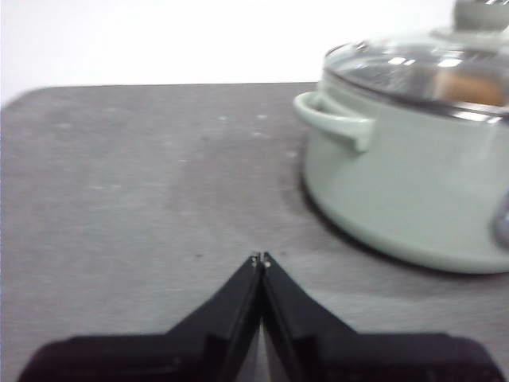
1. Is 50 centimeters more than the distance from the fingertips to the corn seen at column 471, row 89?
yes
2. How far ahead of your fingertips is the steamer seen at column 406, row 175, counting only the way the gripper faces?
around 12 centimeters
3. Check: the steamer seen at column 406, row 175 lies to the left of the end effector?
no
